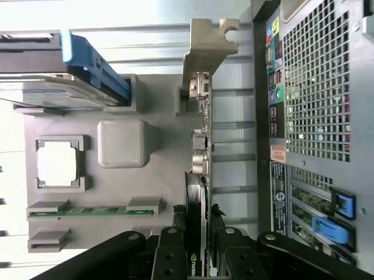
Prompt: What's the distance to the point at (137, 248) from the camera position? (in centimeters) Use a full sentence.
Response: In this image, the depth of the point at (137, 248) is roughly 9.4 cm.

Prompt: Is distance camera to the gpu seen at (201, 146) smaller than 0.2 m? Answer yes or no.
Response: Yes

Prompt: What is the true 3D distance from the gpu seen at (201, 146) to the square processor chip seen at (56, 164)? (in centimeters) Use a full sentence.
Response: The real-world distance between the gpu seen at (201, 146) and the square processor chip seen at (56, 164) is approximately 19.4 cm.

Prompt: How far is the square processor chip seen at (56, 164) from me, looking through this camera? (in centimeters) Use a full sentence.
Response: The square processor chip seen at (56, 164) has a depth from the camera of 25.8 cm.

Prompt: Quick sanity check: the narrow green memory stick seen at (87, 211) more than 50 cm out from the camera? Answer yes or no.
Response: No

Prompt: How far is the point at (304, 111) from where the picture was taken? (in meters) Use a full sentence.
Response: Seen from the camera, the point at (304, 111) lies at a depth of 0.191 m.

